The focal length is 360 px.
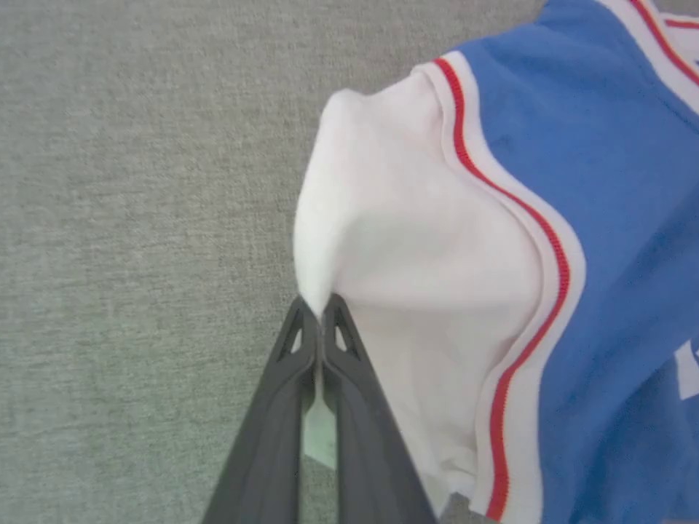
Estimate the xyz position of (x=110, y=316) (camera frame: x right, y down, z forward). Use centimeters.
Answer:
(-7.3, 1.7, 10.6)

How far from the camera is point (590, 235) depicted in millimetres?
128

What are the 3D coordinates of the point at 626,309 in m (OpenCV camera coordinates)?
(0.099, 0.017, 0.131)

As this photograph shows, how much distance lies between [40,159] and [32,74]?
3.2 centimetres

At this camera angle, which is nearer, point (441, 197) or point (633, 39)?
point (441, 197)

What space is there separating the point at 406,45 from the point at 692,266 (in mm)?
137

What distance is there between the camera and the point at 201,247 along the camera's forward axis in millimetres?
112

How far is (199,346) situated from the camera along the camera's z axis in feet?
0.361

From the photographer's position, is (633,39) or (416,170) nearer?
(416,170)

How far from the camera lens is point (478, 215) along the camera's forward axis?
4.69 inches

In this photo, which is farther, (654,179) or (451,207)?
(654,179)

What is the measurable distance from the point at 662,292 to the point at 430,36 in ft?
0.423

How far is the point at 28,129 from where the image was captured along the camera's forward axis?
4.23 inches

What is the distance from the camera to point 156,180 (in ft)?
0.366

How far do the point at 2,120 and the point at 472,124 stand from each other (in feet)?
0.517

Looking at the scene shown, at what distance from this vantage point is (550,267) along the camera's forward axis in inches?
4.79

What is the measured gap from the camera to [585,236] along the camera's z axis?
128 mm

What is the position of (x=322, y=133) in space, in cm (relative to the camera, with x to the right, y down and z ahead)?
(-0.9, -3.9, 10.8)

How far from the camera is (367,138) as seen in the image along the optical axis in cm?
10.9

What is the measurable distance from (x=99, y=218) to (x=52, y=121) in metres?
0.037

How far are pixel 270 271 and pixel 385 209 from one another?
4.2cm
